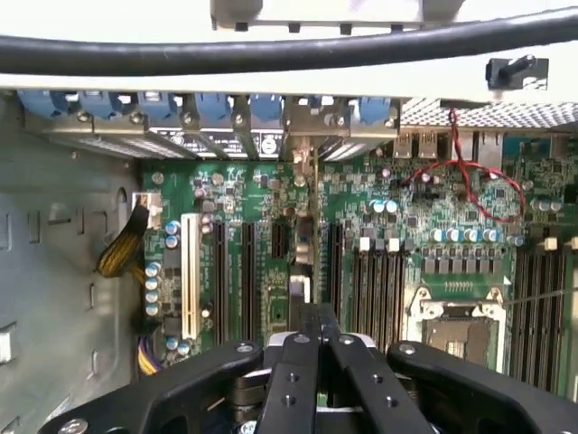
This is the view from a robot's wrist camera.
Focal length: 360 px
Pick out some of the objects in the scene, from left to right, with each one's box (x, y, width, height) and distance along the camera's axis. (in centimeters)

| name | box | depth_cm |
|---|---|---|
| blue plastic clip | [18, 90, 52, 28] | 12.5 |
| blue plastic clip | [79, 90, 44, 29] | 12.7 |
| blue plastic clip | [137, 91, 41, 29] | 12.8 |
| green motherboard | [143, 137, 435, 257] | 25.7 |
| blue plastic clip | [195, 93, 36, 29] | 12.9 |
| black memory slot | [213, 222, 16, 122] | 24.9 |
| black memory slot | [241, 222, 19, 119] | 25.5 |
| blue plastic clip | [250, 94, 32, 28] | 13.2 |
| black memory slot | [271, 222, 17, 37] | 24.9 |
| black memory slot | [327, 223, 17, 100] | 25.0 |
| black memory slot | [351, 250, 12, 83] | 25.7 |
| black memory slot | [357, 251, 15, 84] | 25.8 |
| blue plastic clip | [359, 97, 32, 28] | 13.4 |
| black memory slot | [364, 251, 14, 88] | 25.6 |
| black memory slot | [370, 251, 14, 93] | 25.0 |

